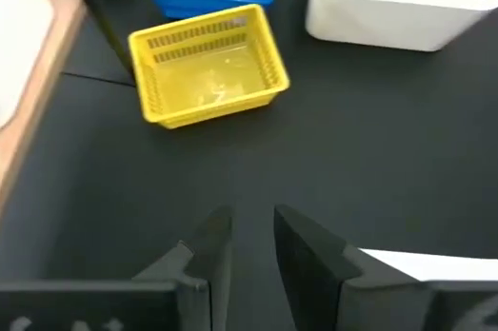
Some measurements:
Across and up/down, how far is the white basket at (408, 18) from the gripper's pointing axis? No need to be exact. Shift 19 centimeters right and 9 centimeters up.
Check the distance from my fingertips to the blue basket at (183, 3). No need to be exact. Around 35 centimeters, I'd say.
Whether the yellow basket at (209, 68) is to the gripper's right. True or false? False.
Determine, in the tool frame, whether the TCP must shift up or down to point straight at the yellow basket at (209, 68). Move the gripper up.
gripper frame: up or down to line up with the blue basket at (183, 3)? It's up in the gripper's frame.
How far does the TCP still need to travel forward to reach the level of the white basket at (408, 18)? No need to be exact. About 27 centimeters.
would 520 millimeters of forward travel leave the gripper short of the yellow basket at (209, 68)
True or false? False.
